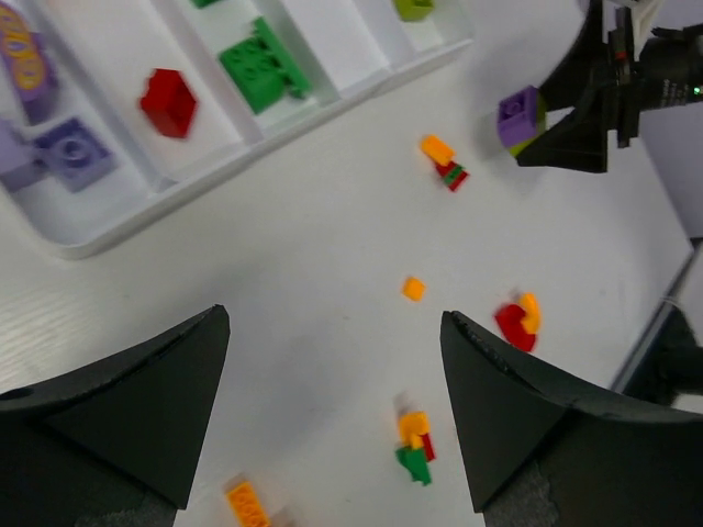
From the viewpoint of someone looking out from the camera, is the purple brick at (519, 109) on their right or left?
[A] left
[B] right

B

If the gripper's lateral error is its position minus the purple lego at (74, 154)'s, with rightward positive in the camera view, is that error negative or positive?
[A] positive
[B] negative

A

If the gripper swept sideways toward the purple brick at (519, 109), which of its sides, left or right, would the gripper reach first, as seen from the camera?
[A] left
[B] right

A

